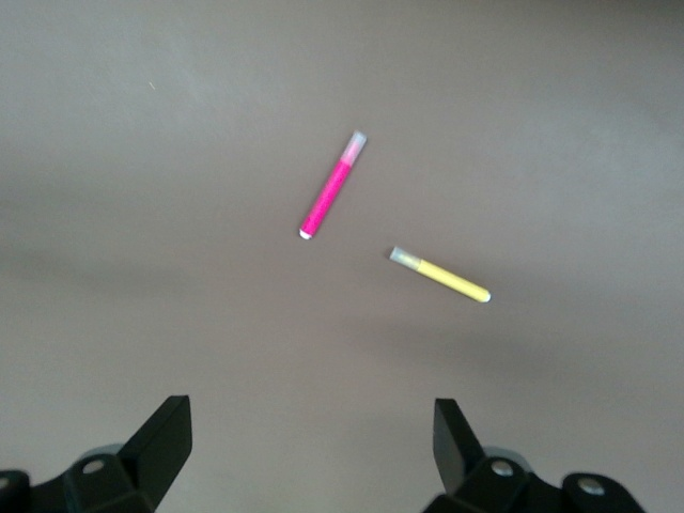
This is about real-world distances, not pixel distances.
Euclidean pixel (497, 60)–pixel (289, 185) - 268 millimetres
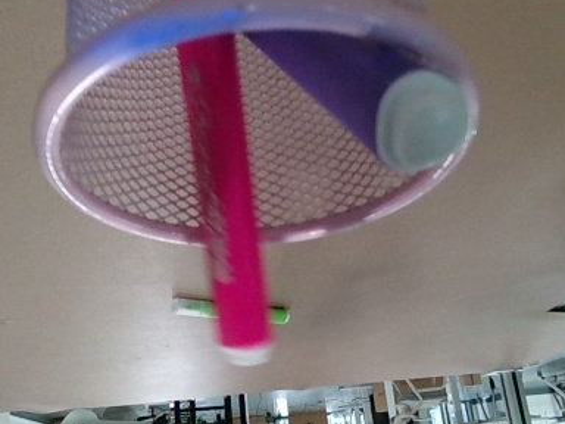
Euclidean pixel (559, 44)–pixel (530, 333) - 694 millimetres
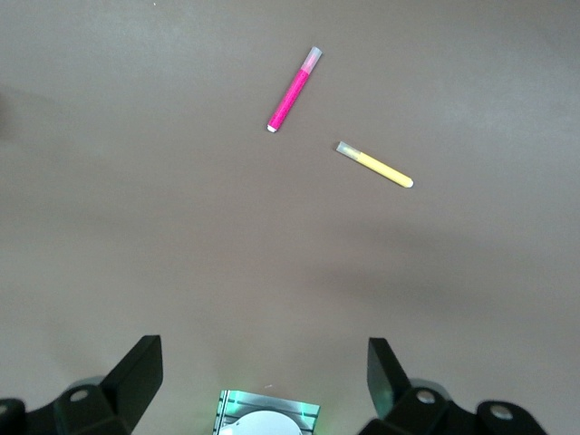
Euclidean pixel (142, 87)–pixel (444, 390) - 748 millimetres
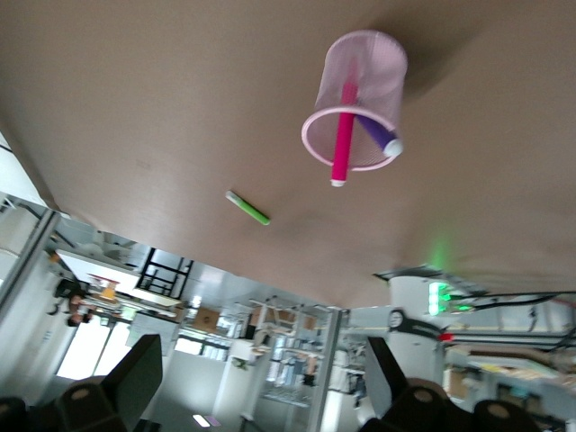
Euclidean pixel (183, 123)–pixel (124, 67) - 110 millimetres
